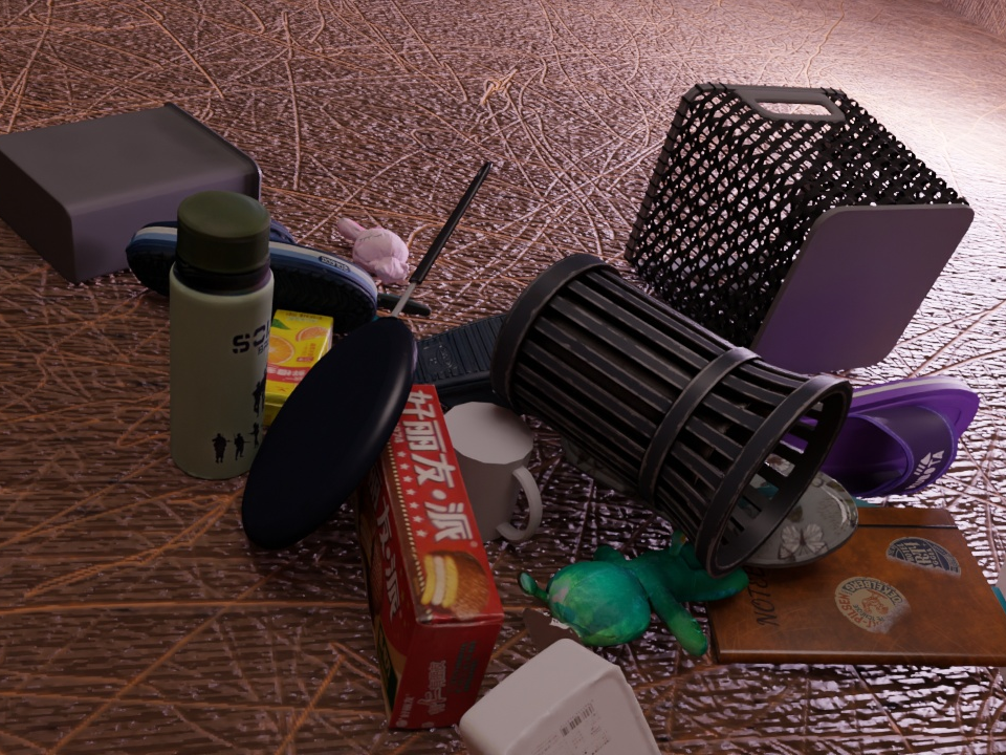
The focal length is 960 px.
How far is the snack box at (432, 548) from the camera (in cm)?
69.6
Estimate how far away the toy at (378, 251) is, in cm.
109.4
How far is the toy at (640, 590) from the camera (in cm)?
72.6
